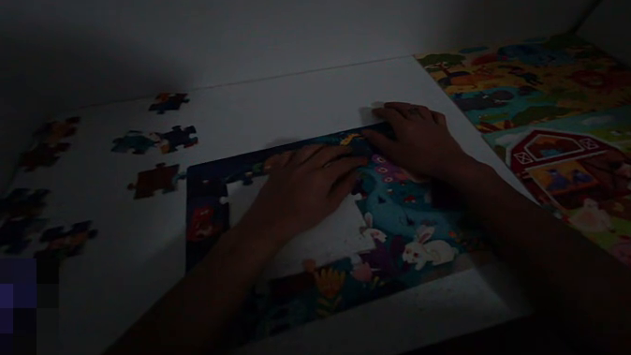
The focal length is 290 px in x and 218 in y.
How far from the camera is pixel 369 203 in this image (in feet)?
1.10

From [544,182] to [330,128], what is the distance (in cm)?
27.0

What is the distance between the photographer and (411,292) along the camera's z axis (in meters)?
0.29

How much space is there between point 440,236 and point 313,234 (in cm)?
12.8

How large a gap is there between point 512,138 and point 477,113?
0.07 metres

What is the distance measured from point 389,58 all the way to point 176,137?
37.4 centimetres

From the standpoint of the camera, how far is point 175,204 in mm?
371

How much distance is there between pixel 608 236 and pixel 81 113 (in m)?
0.71

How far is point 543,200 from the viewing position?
306 mm

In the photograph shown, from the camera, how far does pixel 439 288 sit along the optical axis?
28.9cm

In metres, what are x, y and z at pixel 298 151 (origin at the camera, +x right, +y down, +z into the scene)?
(-0.018, -0.040, 0.336)

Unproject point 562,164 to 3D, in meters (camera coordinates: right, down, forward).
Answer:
(0.294, -0.018, 0.322)

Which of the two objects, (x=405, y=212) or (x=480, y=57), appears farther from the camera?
(x=480, y=57)

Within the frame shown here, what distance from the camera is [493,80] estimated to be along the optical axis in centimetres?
39.5

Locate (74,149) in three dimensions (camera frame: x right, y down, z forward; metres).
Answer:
(-0.326, -0.056, 0.440)

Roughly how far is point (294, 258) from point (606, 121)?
0.45m

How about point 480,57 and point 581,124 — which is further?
point 480,57

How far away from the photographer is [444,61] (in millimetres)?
430

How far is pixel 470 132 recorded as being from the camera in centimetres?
35.7

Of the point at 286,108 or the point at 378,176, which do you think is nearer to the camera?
the point at 378,176

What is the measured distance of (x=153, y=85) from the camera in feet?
1.57
